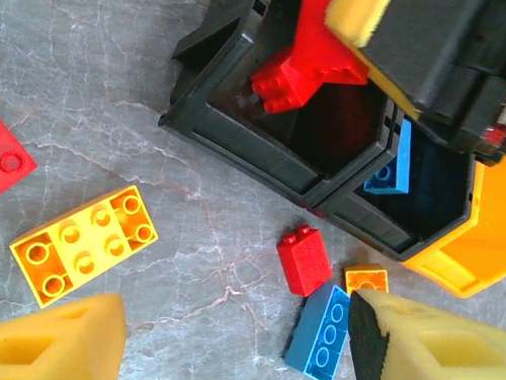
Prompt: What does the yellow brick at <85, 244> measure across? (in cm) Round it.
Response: Looks like 3cm.

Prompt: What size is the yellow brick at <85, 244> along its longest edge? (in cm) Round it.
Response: around 6cm

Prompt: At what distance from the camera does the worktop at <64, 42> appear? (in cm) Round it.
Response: 21cm from the camera.

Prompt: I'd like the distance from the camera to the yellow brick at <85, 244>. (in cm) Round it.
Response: Approximately 19cm.

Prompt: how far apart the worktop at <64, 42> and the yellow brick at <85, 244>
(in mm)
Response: Looks like 106mm.

